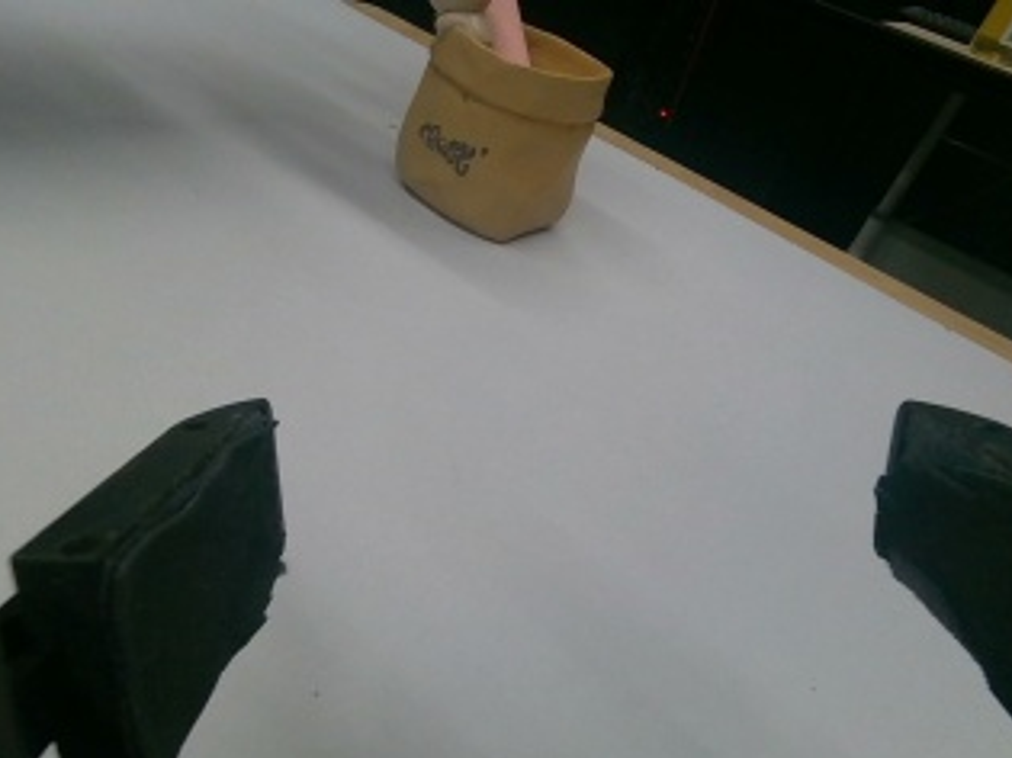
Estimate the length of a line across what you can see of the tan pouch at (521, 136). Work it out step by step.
Actual size ~ 7.7 cm
Opposite edges: (416, 96), (581, 159)
Size in pixels = sqrt((581 - 416)**2 + (159 - 96)**2) = 177 px
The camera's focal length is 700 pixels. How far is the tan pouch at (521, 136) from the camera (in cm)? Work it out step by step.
Depth = focal length * actual size / size in pixels = 700 * 7.7 / 177 = 30.5 cm
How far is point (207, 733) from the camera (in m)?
0.130
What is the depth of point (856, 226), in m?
1.570
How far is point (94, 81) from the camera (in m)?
0.336
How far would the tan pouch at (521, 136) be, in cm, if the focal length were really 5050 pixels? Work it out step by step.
Depth = focal length * actual size / size in pixels = 5050 * 7.7 / 177 = 219.7 cm
